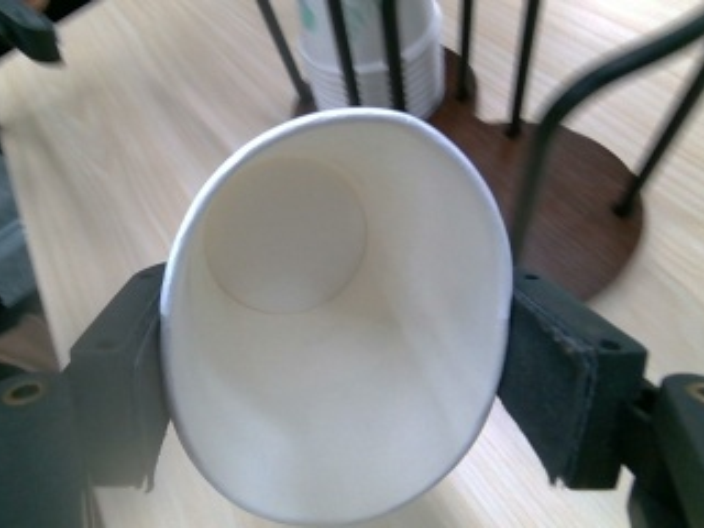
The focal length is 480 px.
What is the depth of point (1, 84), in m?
0.444
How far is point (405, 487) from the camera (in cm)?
8.6
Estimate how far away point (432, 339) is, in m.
0.109
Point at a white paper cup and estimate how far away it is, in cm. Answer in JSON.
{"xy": [337, 291], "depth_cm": 16.2}
